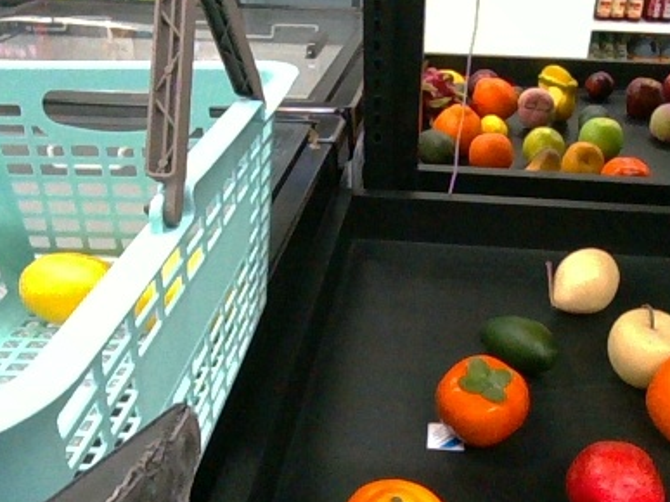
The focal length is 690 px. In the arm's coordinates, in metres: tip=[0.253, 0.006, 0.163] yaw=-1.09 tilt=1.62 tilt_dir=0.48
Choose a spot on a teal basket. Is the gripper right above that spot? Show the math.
Teal basket: pixel (118, 366)
Spot straight below the gripper: below the picture
Offset right in the picture ≈ -0.121 m
Offset up in the picture ≈ 0.147 m
Picture right, in the arm's axes = (cos(yaw), sin(yaw)) = (cos(-1.09), sin(-1.09)) = (0.462, -0.887)
Picture up, in the arm's axes = (-sin(yaw), cos(yaw)) = (0.887, 0.462)
Move = offset right × picture right + offset up × picture up = -0.121 × (0.462, -0.887) + 0.147 × (0.887, 0.462) = (0.074, 0.175) m
Target = tip + move = (0.253, 0.006) + (0.074, 0.175) = (0.327, 0.181) m
Distance to move = √(0.074² + 0.175²) = 0.190 m
Lined up (within 0.02 m)? 0.190 ≥ 0.02, so no
